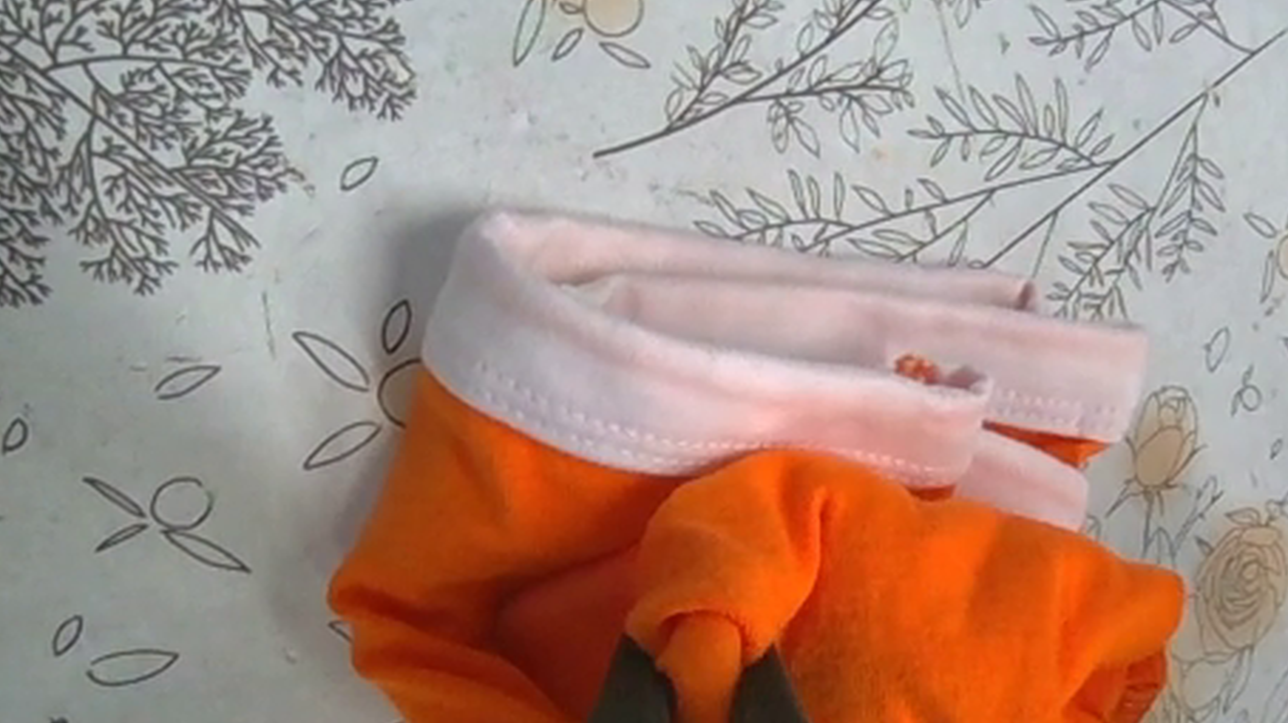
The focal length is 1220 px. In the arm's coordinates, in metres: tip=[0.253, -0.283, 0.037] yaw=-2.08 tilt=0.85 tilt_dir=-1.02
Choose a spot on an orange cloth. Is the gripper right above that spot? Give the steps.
Orange cloth: at (968, 633)
Going straight down, the gripper lands at: (607, 597)
Gap right in the image ≈ 0.025 m
Gap up in the image ≈ 0.004 m
Image right, in the arm's axes = (cos(yaw), sin(yaw)) = (cos(-2.08), sin(-2.08)) = (-0.487, -0.873)
Image up, in the arm's axes = (-sin(yaw), cos(yaw)) = (0.873, -0.487)
Move = gap right × image right + gap up × image up = 0.025 × (-0.487, -0.873) + 0.004 × (0.873, -0.487) = (-0.009, -0.024) m
Goal = tip + move = (0.253, -0.283) + (-0.009, -0.024) = (0.244, -0.307) m
Distance to move = √((-0.009)² + (-0.024)²) = 0.026 m
Lined up (within 0.02 m)? 0.026 ≥ 0.02, so no
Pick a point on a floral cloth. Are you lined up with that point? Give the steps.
Floral cloth: at (43, 94)
Going straight down, the gripper lands at: (607, 597)
Gap right in the image ≈ -0.067 m
Gap up in the image ≈ 0.065 m
Image right, in the arm's axes = (cos(yaw), sin(yaw)) = (cos(-2.08), sin(-2.08)) = (-0.487, -0.873)
Image up, in the arm's axes = (-sin(yaw), cos(yaw)) = (0.873, -0.487)
Move = gap right × image right + gap up × image up = -0.067 × (-0.487, -0.873) + 0.065 × (0.873, -0.487) = (0.089, 0.027) m
Goal = tip + move = (0.253, -0.283) + (0.089, 0.027) = (0.342, -0.256) m
Distance to move = √(0.089² + 0.027²) = 0.093 m
Lined up (within 0.02 m)? 0.093 ≥ 0.02, so no
